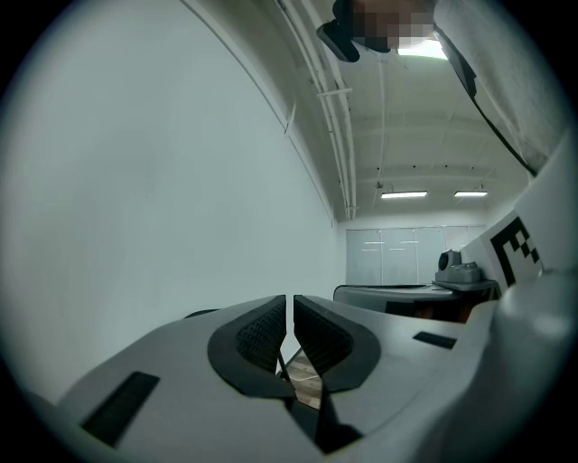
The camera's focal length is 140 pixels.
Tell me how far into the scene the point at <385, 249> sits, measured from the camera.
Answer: 323 centimeters
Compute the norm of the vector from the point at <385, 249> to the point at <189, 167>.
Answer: 417 centimeters
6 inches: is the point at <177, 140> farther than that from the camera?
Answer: yep
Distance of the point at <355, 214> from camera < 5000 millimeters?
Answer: yep
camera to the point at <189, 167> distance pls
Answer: 36 centimeters
